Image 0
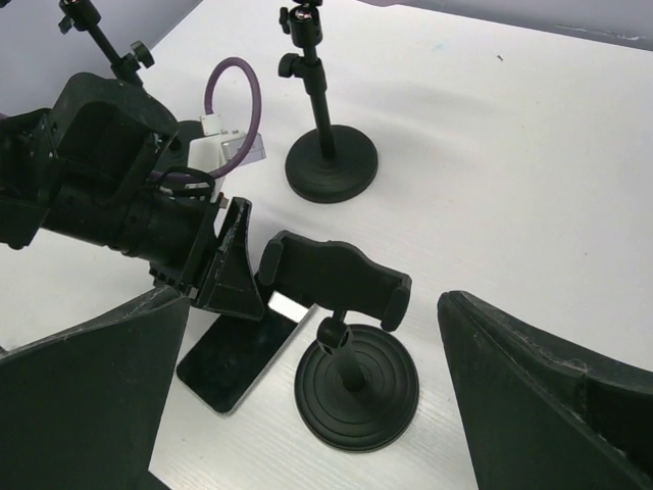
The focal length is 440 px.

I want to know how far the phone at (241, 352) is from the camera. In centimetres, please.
43.0cm.

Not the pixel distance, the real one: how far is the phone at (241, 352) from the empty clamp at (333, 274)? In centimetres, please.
23.4cm.

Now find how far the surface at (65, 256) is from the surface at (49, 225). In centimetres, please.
28.8cm.

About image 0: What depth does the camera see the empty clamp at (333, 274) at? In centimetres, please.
23.2cm.

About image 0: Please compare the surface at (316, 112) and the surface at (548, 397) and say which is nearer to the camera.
The surface at (548, 397).

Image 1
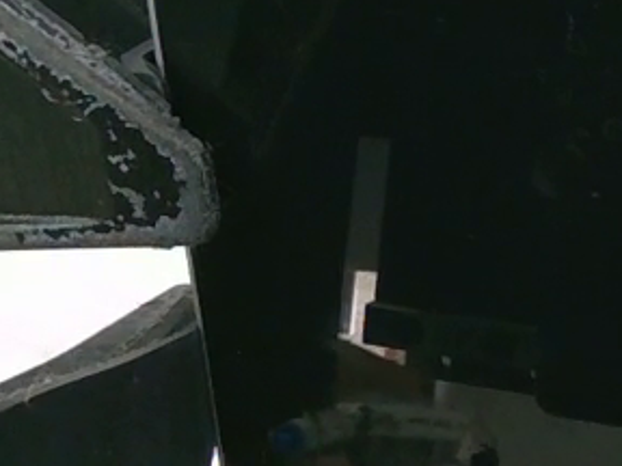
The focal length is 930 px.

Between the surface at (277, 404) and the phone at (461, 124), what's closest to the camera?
The phone at (461, 124).

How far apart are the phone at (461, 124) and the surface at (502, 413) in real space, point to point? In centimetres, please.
3.9cm.

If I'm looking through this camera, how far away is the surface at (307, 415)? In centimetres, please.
12.5cm.

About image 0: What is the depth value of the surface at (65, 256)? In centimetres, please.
53.7cm.

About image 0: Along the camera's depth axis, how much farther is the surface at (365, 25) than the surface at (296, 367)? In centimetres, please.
25.1cm.

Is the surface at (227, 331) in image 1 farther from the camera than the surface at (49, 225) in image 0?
Nope.

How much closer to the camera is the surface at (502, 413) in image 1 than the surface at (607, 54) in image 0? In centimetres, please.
44.7cm.

